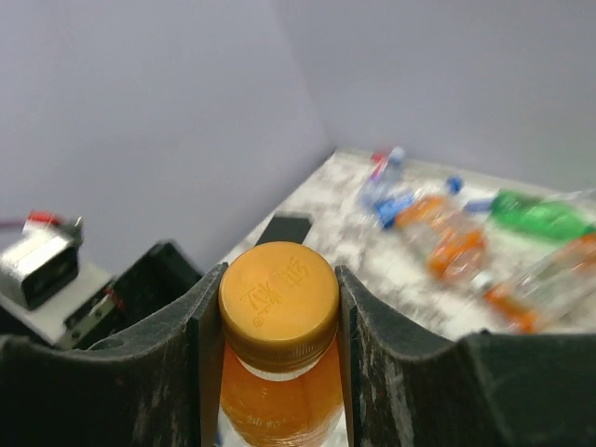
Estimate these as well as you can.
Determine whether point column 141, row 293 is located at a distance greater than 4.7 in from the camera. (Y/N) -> Y
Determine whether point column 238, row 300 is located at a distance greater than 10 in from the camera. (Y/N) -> N
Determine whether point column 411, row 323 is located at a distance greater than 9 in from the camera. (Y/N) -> N
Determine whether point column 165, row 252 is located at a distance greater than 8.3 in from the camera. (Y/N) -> Y
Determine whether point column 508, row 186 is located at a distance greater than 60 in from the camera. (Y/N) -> N
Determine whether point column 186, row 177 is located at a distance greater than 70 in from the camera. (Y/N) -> N
